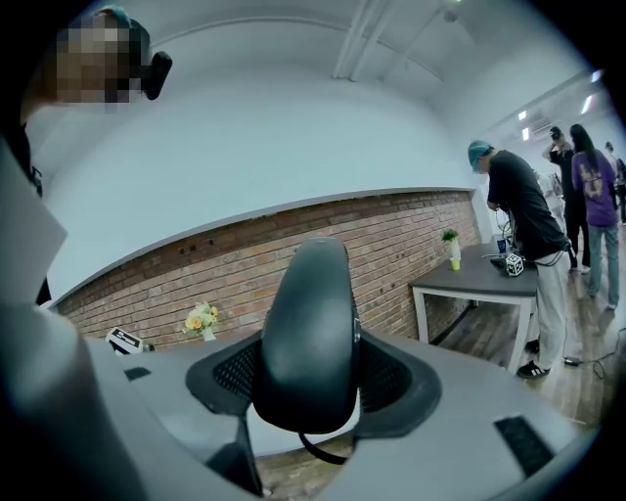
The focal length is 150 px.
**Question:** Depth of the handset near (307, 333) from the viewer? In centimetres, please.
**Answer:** 8.1

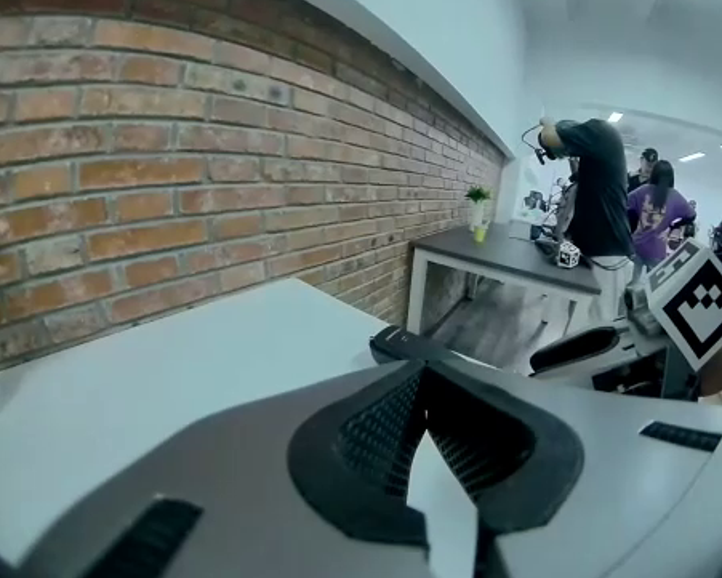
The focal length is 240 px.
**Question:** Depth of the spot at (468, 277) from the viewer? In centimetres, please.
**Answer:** 191.7

